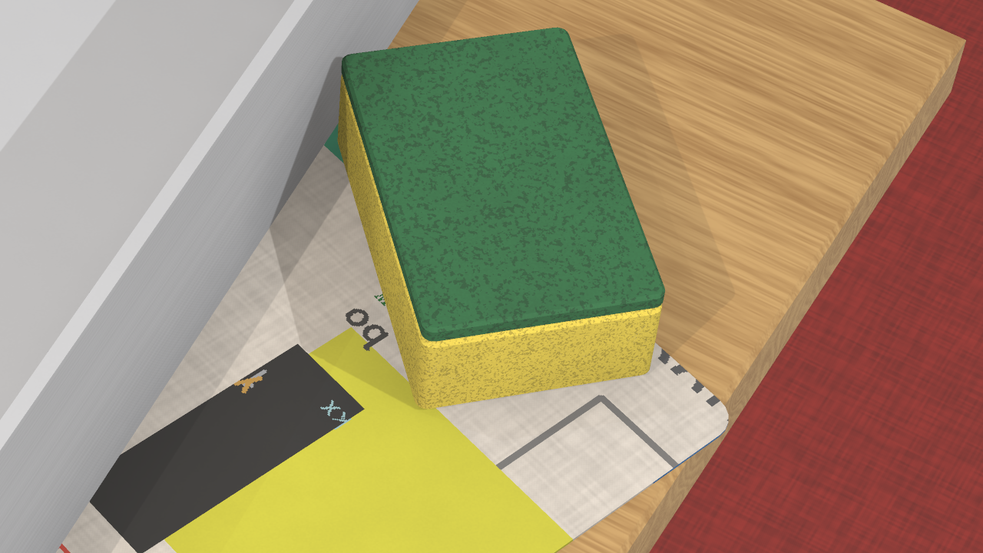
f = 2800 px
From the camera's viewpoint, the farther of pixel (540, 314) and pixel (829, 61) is pixel (829, 61).
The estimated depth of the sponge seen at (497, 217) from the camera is 32 inches.
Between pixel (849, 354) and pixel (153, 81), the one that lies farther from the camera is pixel (849, 354).
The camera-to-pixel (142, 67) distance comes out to 35 inches.
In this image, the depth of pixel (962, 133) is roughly 80 inches.
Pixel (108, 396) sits 30 inches from the camera.
